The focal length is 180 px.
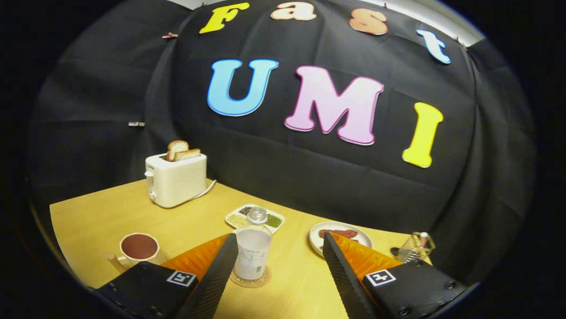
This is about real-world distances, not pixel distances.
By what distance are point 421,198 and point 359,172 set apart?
12.44 inches

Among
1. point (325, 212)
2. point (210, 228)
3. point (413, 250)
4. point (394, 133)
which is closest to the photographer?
point (413, 250)

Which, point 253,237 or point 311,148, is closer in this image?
point 253,237

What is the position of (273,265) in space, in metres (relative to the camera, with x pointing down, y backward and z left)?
(0.269, -0.322, 0.021)

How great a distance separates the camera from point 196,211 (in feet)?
1.632

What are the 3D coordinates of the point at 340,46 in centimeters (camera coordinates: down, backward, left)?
(-52.9, -54.7, -23.3)

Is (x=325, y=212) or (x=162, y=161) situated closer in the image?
(x=162, y=161)

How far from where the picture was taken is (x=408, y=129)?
0.530m

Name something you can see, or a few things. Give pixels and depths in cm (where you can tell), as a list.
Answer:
- coaster (250, 283): 25.1 cm
- cup (138, 248)
- bottle (252, 249): 22.8 cm

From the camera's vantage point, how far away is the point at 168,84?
0.853 meters

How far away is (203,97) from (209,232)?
692 millimetres

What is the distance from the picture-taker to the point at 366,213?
0.608 metres

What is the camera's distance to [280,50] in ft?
2.014

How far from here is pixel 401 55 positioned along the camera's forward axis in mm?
483

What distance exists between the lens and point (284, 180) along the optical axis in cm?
68.5

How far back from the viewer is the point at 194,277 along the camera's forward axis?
0.062 meters

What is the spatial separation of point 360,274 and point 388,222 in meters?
0.680

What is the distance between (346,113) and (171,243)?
2.319 ft
